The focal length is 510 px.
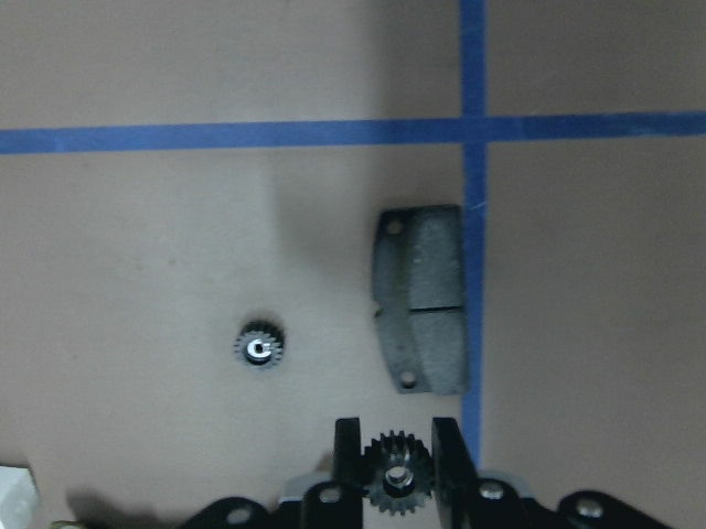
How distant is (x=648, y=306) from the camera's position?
0.234 meters

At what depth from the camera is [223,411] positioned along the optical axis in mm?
250

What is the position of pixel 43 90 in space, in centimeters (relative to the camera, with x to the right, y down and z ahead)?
(-12.5, -7.1, 20.5)

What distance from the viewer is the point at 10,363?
241 mm

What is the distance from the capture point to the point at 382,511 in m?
0.107

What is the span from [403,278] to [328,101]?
0.263 feet

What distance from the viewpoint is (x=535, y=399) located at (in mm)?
249

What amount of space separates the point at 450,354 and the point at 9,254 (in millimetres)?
201

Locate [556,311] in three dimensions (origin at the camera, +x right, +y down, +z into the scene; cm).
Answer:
(9.2, 2.1, 23.5)

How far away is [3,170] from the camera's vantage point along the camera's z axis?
214 mm

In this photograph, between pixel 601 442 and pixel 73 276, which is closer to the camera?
pixel 73 276

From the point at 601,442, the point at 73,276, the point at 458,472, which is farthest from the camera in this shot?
the point at 601,442

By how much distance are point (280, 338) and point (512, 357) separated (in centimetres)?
10.9

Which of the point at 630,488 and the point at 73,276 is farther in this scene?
the point at 630,488

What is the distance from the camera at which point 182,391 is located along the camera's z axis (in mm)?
246

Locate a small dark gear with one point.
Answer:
[397,484]

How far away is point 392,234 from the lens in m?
0.220

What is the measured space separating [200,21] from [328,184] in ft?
0.261
